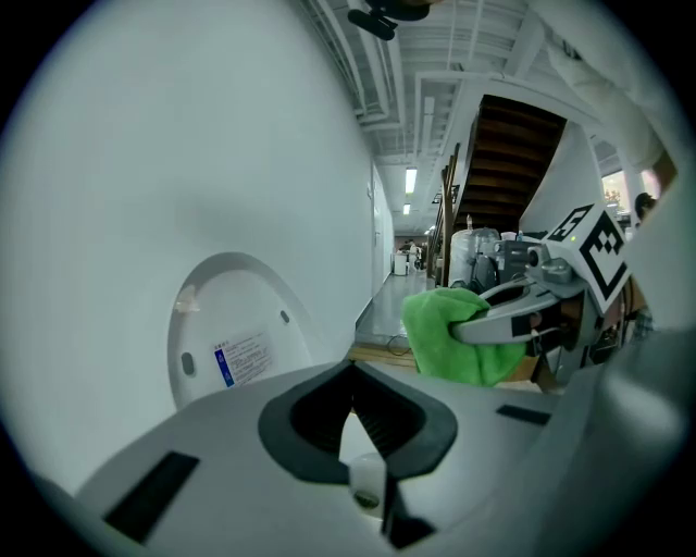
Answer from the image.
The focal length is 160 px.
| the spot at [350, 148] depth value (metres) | 1.208 |
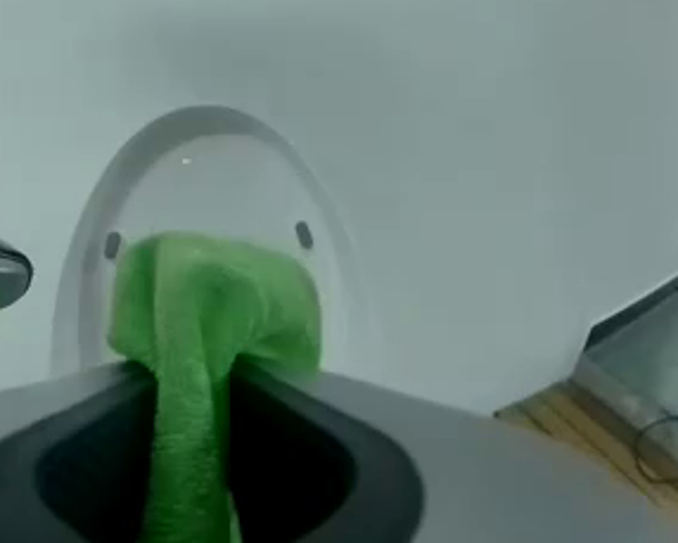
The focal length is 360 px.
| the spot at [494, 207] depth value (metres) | 0.752 |
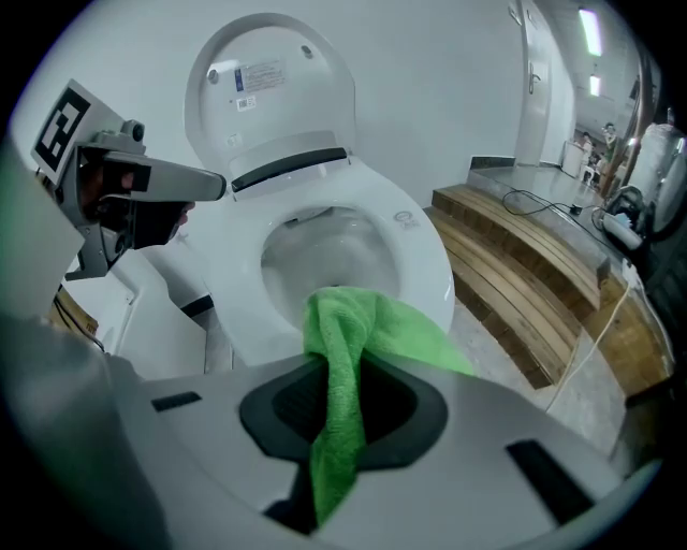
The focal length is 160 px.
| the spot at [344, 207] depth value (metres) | 0.360 |
